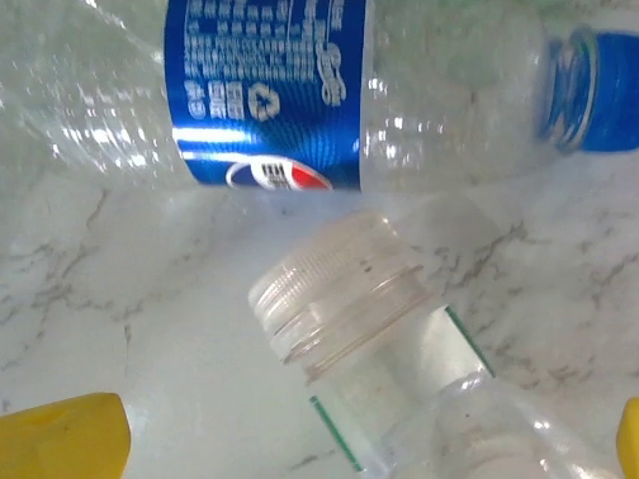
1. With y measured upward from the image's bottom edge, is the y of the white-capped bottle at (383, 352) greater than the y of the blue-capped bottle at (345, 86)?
no
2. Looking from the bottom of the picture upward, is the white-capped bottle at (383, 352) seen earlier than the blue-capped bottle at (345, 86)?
yes
